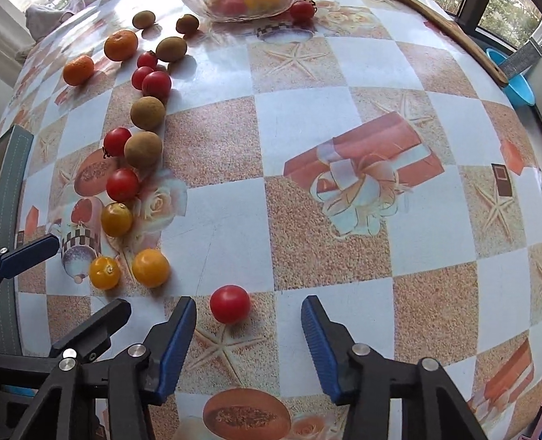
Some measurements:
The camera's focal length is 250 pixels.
[request] What distance separates the red tomato at (229, 303) from the camera? No need to be exact.
[reply] About 11 cm.
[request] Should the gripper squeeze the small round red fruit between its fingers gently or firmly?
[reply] Gently
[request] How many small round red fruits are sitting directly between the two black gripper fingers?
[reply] Just one
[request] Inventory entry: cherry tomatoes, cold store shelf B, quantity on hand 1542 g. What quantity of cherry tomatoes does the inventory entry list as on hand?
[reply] The entry lists 1542 g of cherry tomatoes on hand.
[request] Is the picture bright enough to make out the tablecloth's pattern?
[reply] Yes, it's brightly lit
